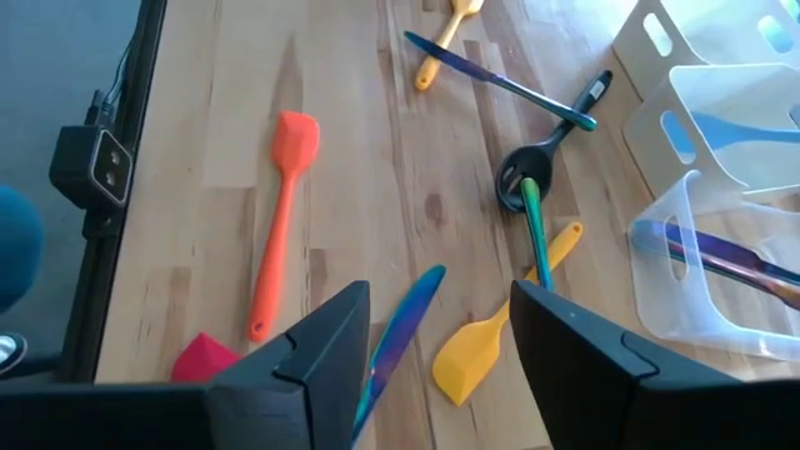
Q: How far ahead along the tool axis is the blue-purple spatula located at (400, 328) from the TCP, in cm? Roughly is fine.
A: Approx. 17 cm.
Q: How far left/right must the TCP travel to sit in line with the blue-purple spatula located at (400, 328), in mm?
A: 16 mm left.
